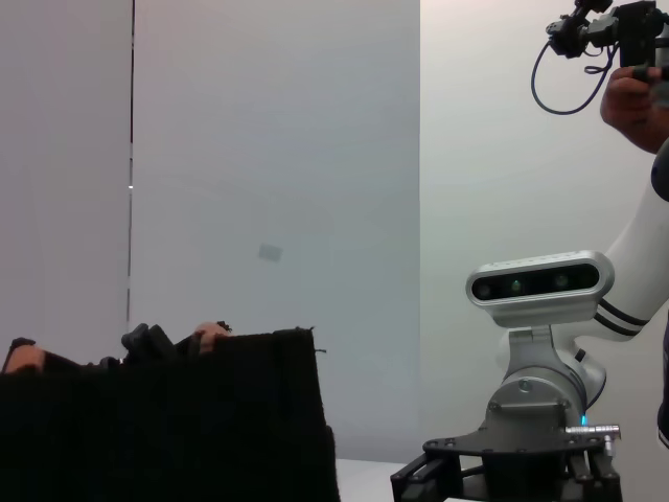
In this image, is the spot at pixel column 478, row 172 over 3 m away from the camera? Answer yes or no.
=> no
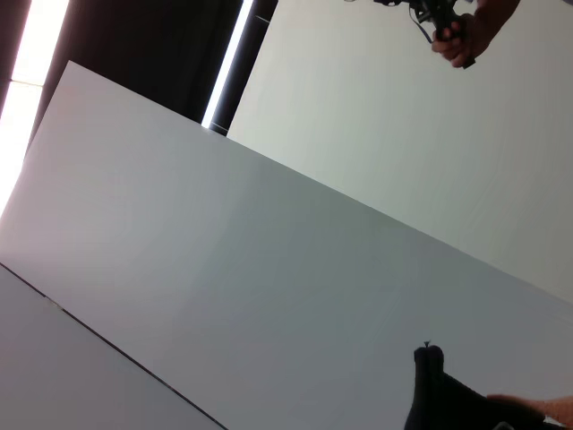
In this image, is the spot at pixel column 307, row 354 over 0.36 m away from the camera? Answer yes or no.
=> yes
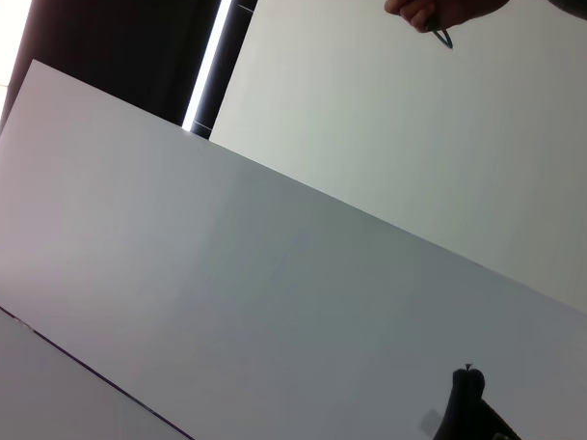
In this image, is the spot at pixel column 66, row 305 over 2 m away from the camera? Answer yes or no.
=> no
